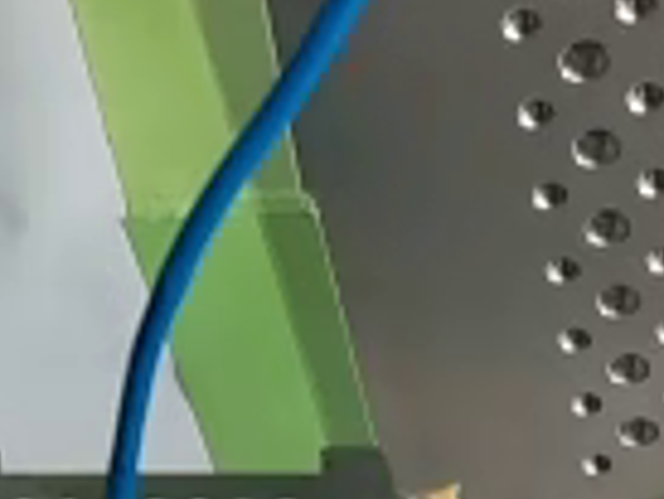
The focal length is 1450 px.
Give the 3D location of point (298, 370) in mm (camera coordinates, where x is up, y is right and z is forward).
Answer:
(-29, -8, 352)

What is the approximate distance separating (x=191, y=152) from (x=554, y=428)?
0.364 feet

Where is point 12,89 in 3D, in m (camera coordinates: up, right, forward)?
(0.034, -0.068, 0.309)

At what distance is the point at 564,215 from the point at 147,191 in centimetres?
8.9

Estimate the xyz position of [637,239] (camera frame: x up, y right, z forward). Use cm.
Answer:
(0.2, 6.2, 31.5)

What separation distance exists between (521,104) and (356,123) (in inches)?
1.29

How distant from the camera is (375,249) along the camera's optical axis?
1.065 ft

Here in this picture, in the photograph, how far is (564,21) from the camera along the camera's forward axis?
284mm

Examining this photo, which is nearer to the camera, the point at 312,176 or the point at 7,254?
the point at 312,176

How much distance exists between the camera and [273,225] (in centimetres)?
32.4

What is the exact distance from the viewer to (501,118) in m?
0.299

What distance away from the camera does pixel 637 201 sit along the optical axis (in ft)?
1.011

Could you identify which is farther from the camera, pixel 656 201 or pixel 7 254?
pixel 7 254

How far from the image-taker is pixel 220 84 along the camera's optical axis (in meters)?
0.302

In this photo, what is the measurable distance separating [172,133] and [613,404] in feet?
0.394

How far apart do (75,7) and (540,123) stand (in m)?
0.096

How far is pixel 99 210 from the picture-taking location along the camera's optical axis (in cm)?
32.7

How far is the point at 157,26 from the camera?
0.294 m

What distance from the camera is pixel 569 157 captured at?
30.3 cm

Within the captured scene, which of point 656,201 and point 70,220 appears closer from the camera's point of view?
point 656,201

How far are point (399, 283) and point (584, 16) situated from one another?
0.075 meters
